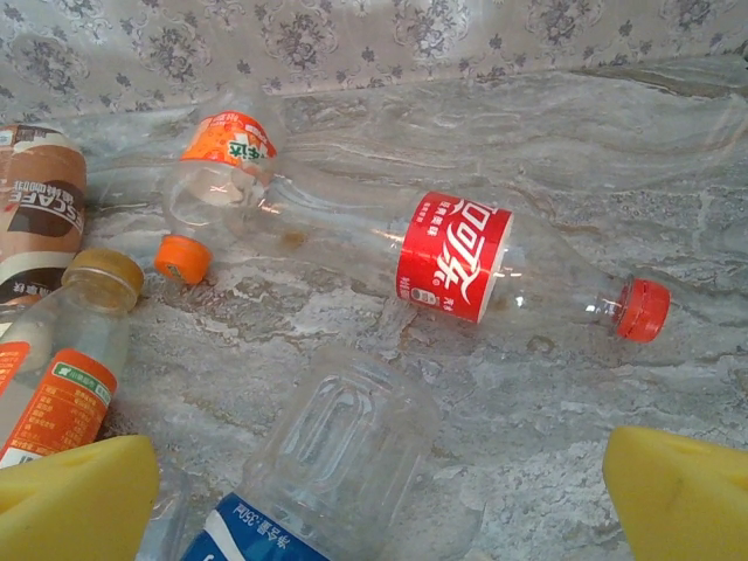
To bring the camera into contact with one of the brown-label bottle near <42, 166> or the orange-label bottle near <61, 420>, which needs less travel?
the orange-label bottle
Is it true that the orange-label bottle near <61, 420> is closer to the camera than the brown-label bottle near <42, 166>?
yes
